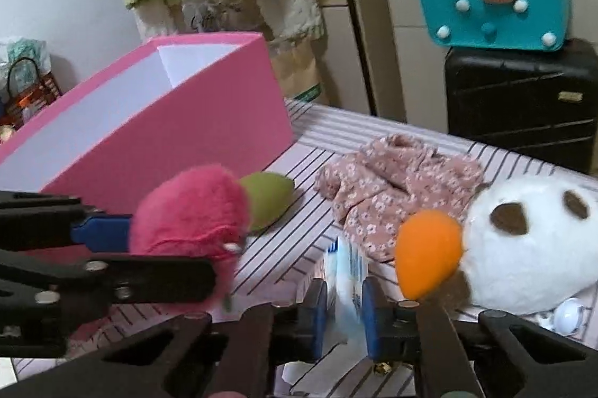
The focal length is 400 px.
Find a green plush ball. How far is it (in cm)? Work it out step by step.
Position in the image: (270, 192)
Endpoints: (264, 171), (274, 221)
Span in the image = sqrt((274 - 264)^2 + (221 - 171)^2) = 51 px
Real span ≈ 3.6 cm
Depth = focal length * real span / span in the image = 400 * 3.6 / 51 = 28.2 cm
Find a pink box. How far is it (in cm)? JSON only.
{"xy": [179, 103], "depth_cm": 25.7}
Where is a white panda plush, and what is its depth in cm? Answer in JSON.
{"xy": [537, 239], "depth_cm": 16.5}
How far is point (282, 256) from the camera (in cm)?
26.4
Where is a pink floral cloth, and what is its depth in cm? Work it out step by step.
Position in the image: (396, 177)
Endpoints: (339, 223), (453, 156)
Span in the image = sqrt((453 - 339)^2 + (223 - 156)^2) = 132 px
Real span ≈ 8.8 cm
Depth = focal length * real span / span in the image = 400 * 8.8 / 132 = 26.7 cm
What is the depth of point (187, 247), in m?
0.14
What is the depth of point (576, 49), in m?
0.69
